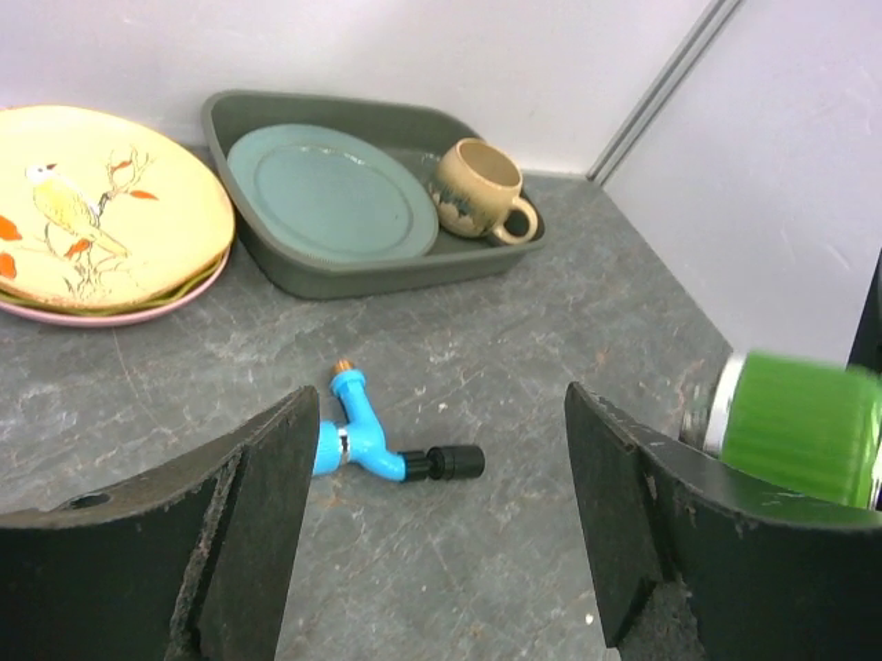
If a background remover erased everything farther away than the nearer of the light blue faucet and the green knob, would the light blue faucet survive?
no
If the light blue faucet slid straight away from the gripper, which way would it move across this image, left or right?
left
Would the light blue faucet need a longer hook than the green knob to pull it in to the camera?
yes
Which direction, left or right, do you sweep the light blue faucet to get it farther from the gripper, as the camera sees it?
left
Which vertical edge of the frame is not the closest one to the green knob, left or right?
left
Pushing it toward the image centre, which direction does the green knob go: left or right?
left
